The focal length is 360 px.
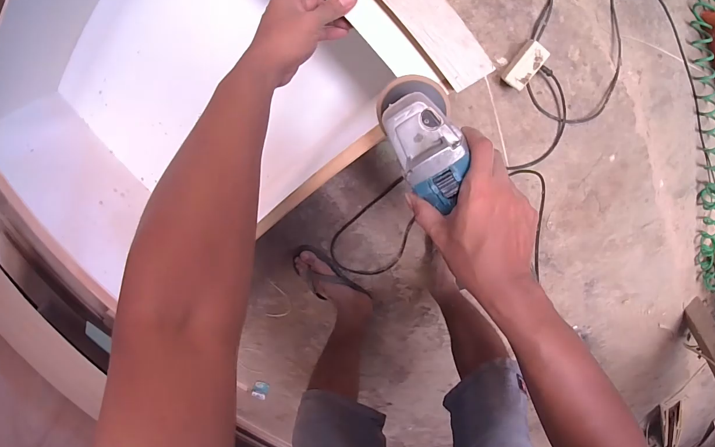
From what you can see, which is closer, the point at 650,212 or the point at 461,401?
the point at 461,401

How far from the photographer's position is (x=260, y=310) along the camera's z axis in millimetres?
1028

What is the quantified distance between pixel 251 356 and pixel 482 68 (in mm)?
1134

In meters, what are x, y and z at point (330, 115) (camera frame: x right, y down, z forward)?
(-0.055, -0.214, 0.686)

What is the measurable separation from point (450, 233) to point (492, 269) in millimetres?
48

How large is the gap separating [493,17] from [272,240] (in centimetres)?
73.4

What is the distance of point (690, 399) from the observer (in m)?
1.072

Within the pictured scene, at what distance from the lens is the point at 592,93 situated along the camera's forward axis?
1.926 feet

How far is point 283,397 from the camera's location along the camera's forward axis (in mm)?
1228

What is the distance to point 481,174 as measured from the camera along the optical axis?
283mm

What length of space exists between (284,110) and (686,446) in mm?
3045

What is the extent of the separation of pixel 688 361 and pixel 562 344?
58.44 inches

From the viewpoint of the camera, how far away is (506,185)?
0.939 feet

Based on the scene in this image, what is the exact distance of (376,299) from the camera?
95.8 centimetres

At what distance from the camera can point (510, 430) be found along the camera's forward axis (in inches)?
16.25

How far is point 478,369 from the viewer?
1.762 ft

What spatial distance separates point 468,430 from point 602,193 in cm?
61.9

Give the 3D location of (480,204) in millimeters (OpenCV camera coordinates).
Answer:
(100, -17, 280)

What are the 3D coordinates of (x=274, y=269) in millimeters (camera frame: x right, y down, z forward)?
(-230, 122, 960)

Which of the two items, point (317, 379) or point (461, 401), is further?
point (317, 379)
